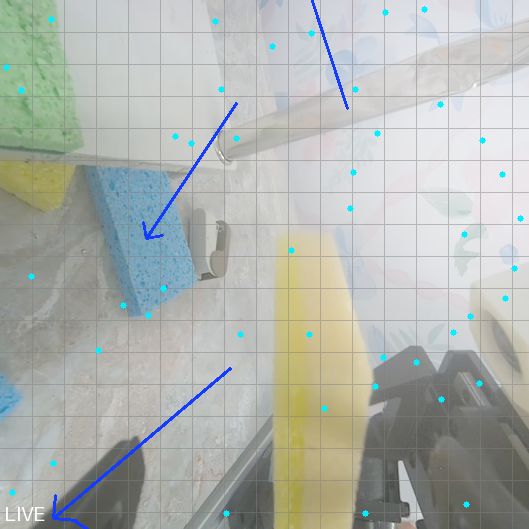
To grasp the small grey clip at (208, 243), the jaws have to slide left.
